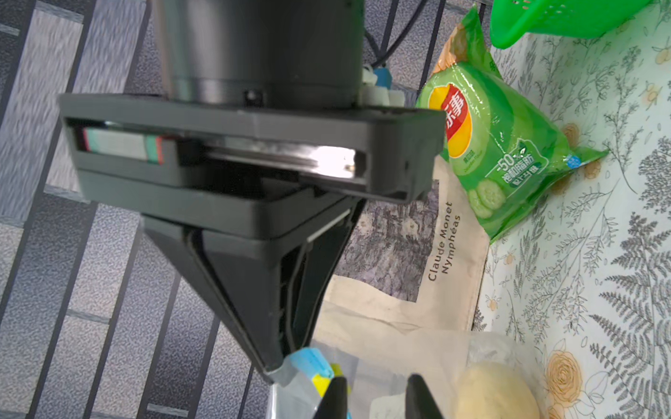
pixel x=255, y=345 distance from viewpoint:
11.1 centimetres.
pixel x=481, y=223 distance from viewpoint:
36.8 centimetres.
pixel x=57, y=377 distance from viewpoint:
61.2 centimetres.
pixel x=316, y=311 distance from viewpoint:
13.2 centimetres.
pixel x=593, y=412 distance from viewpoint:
21.6 centimetres.
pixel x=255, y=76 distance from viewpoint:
7.6 centimetres.
